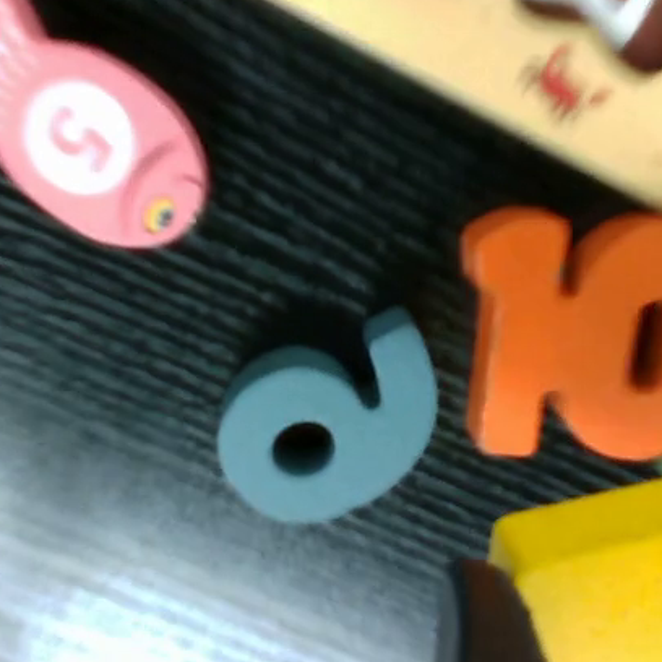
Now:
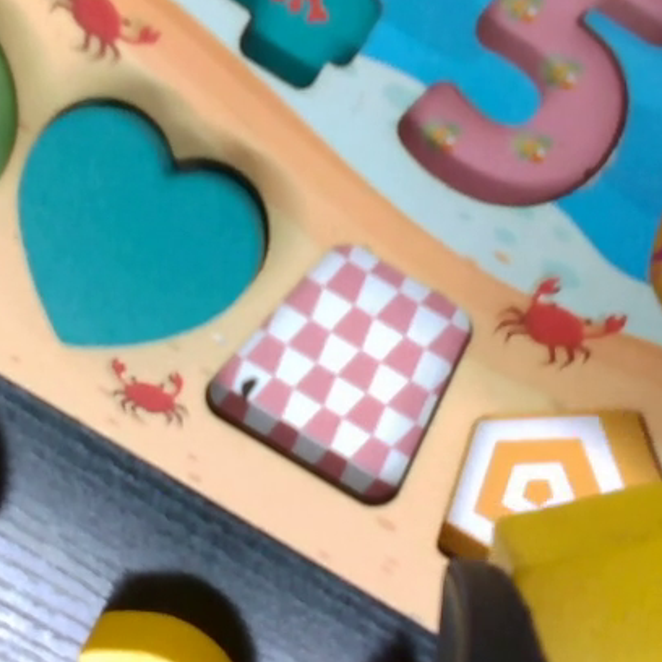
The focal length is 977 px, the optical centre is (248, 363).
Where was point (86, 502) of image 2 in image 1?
out of view
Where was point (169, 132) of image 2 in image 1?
out of view
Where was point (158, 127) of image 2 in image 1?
out of view
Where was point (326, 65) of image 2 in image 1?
out of view
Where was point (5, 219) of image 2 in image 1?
out of view
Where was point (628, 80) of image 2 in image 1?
out of view
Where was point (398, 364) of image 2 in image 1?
out of view
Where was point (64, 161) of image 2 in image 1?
out of view
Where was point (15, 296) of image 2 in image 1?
out of view
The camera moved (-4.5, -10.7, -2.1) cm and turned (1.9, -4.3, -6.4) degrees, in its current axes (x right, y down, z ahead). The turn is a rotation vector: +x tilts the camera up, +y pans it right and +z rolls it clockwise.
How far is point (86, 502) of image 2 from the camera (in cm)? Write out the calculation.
Same point in image 1: out of view, so can't triangulate
Depth: about 17.1 cm
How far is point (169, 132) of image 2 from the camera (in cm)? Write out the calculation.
Same point in image 1: out of view, so can't triangulate
Depth: about 14.7 cm
